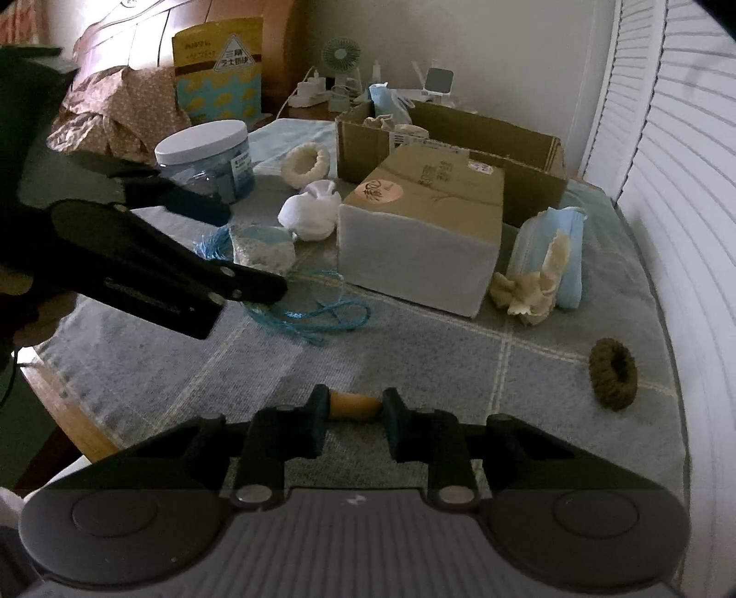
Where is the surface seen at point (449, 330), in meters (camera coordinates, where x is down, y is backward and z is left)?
(0.008, -0.201, -0.056)

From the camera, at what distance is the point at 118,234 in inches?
4.26

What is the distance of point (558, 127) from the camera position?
0.730m

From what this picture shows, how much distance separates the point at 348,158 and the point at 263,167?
0.120 meters

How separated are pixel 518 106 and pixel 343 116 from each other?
2.491 feet

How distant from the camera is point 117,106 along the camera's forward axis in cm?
56.2

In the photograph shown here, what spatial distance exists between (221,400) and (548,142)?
0.411 metres

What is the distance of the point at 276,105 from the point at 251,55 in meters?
0.174

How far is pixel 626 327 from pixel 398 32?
0.982 meters

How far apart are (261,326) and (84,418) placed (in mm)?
129

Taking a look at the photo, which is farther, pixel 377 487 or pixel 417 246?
pixel 417 246

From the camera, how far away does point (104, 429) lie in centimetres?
14.7

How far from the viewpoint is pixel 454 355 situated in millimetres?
189

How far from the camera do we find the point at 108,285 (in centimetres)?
9.9

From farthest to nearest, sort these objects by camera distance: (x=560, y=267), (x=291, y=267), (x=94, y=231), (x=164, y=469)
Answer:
(x=291, y=267) > (x=560, y=267) > (x=94, y=231) > (x=164, y=469)

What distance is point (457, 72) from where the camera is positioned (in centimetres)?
75.6

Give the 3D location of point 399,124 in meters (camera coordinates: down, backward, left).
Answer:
(-0.198, -0.312, -0.044)

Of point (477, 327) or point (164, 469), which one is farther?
point (477, 327)

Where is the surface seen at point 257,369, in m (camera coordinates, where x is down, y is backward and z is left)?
(0.029, -0.181, 0.054)

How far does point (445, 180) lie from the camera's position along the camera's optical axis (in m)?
0.213

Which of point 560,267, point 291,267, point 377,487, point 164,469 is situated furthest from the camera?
point 291,267

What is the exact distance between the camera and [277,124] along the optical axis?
505 millimetres

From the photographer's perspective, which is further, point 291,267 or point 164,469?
point 291,267
